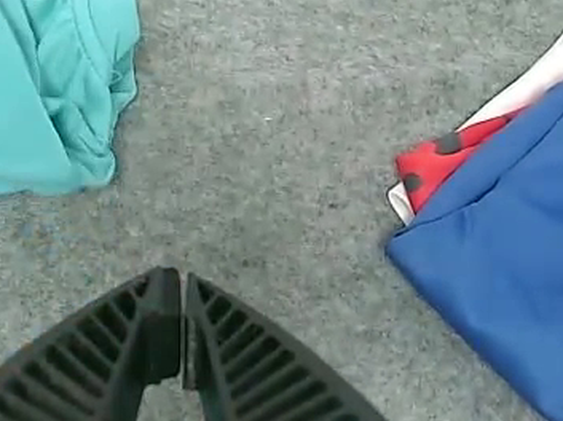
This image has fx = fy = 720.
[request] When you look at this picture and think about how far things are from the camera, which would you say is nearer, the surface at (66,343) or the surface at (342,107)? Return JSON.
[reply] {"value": "surface at (66,343)"}
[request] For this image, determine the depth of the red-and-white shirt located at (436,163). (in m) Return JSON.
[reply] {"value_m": 0.331}
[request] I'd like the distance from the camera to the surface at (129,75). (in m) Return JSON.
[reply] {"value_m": 0.315}
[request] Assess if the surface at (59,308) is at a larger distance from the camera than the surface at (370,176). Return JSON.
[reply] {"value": false}
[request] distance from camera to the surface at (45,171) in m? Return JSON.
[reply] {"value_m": 0.284}
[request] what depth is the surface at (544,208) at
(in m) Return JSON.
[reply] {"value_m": 0.322}
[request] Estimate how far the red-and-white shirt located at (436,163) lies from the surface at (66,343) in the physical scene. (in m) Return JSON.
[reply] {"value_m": 0.248}
